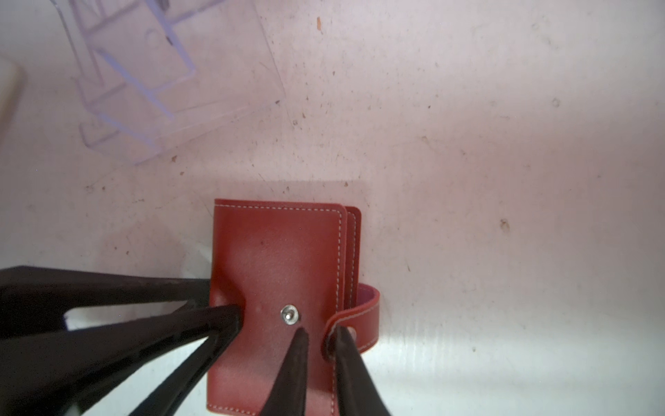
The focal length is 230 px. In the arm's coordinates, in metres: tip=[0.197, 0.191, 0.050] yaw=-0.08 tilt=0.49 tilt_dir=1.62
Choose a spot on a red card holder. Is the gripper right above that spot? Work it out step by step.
Red card holder: pixel (277, 259)
Going straight down, the gripper lands at: (318, 319)
Gap right in the picture ≈ -0.021 m
Gap up in the picture ≈ 0.026 m
Picture right, in the arm's axes = (cos(yaw), sin(yaw)) = (cos(-0.08), sin(-0.08)) = (0.997, -0.080)
Picture up, in the arm's axes = (-sin(yaw), cos(yaw)) = (0.080, 0.997)
Move = gap right · picture right + gap up · picture up = -0.021 · (0.997, -0.080) + 0.026 · (0.080, 0.997) = (-0.019, 0.028) m
Target = tip + move = (0.197, 0.191) + (-0.019, 0.028) = (0.178, 0.219) m
Length of the move = √((-0.019)² + 0.028²) = 0.034 m
Lined up (within 0.02 m)? 0.034 ≥ 0.02, so no
